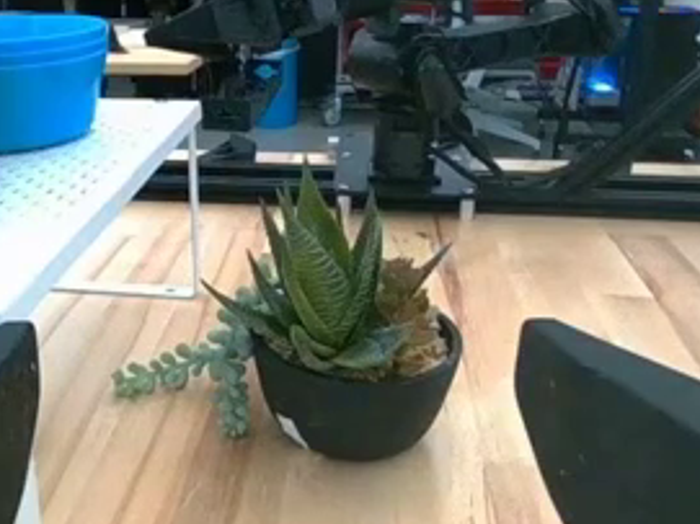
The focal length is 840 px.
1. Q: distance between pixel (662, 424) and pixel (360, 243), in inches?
12.1
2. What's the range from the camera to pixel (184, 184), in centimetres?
82.0
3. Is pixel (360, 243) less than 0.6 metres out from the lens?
Yes
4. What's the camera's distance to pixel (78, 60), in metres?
0.428
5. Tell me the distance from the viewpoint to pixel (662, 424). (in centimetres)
8.5
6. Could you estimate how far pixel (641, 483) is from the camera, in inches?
3.5
